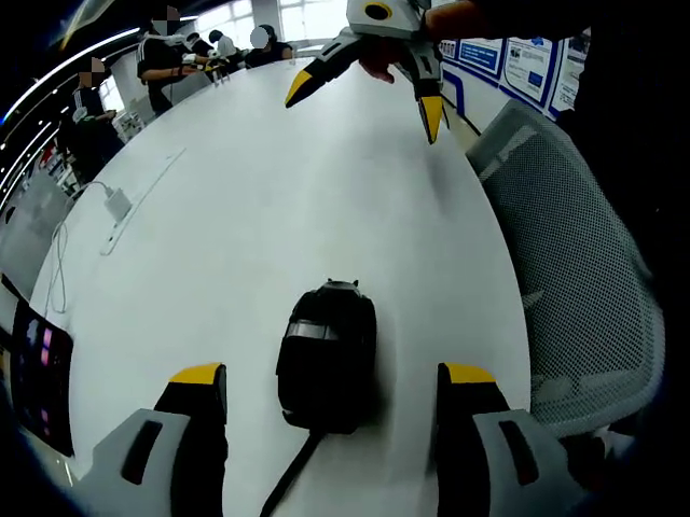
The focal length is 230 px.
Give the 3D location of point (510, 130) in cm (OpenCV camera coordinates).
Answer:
(27.6, -21.1, 24.0)

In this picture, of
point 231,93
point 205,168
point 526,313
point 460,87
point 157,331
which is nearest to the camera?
point 157,331

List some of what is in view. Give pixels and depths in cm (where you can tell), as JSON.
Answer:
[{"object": "tape measure", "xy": [327, 355], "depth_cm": 9.0}, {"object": "mesh chair", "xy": [571, 280]}]

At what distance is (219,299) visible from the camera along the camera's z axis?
201mm

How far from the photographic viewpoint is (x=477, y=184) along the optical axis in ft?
0.951

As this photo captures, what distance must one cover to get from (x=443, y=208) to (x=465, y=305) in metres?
0.129

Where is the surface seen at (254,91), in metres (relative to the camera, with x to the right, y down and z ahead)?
(-0.305, -0.625, 0.617)

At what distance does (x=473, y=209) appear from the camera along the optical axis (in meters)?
0.262

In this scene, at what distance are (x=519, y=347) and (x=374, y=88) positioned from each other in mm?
726

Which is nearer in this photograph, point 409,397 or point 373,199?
point 409,397

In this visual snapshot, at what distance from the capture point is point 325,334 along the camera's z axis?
0.093 m

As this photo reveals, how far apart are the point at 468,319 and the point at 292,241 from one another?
0.642ft

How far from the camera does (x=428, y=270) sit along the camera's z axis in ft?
0.715

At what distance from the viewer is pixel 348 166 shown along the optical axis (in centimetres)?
30.5

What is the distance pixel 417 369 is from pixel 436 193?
0.222 m

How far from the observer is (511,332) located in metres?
0.179

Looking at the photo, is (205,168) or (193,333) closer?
(193,333)

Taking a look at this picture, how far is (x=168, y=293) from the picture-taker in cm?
20.4
